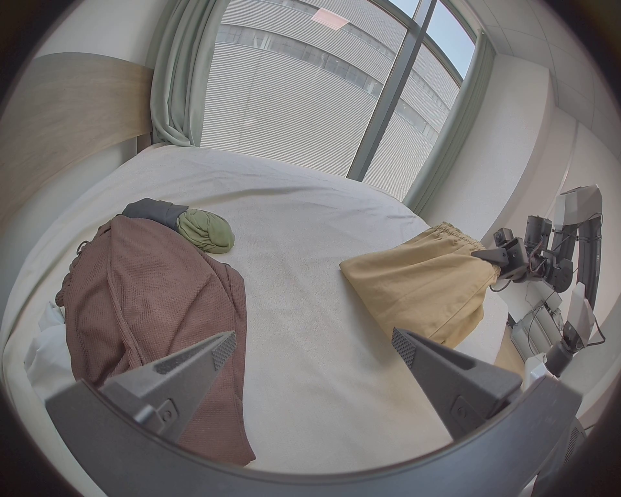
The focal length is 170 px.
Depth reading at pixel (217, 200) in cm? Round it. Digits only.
43
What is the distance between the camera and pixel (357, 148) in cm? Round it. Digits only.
133
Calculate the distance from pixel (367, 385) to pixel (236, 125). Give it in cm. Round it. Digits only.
139
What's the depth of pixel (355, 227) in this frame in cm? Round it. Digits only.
59
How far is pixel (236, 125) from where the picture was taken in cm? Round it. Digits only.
92
